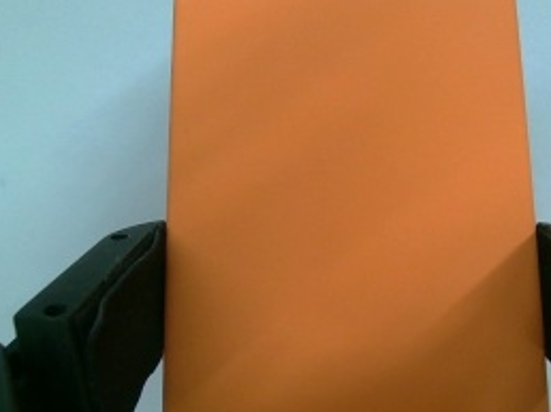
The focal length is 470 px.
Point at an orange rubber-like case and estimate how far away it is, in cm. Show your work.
Pixel: (355, 349)
Edges: (169, 249), (534, 249)
Apparent size = 534 - 169 = 365 px
True size ≈ 6.9 cm
Distance from the camera = focal length × true size / apparent size = 470 × 6.9 / 365 = 8.9 cm
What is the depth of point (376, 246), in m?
0.087
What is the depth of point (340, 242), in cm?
8.7
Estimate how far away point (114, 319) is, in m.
0.071
